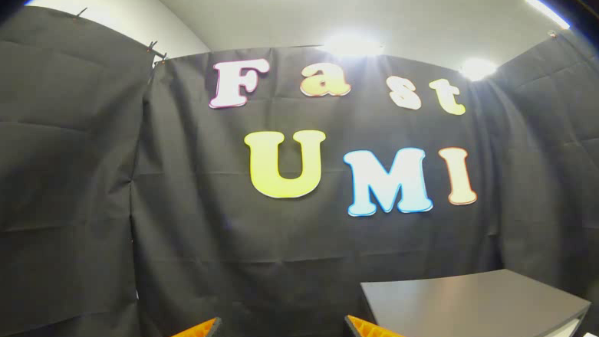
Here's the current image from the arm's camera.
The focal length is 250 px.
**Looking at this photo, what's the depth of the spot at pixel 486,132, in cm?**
102.8 cm

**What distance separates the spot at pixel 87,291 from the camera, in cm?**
50.4 cm

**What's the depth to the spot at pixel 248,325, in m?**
0.794 m

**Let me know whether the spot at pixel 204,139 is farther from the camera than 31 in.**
Yes

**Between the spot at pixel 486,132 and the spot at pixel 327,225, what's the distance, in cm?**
100.1 cm

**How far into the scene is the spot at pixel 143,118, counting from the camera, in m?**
0.946 m

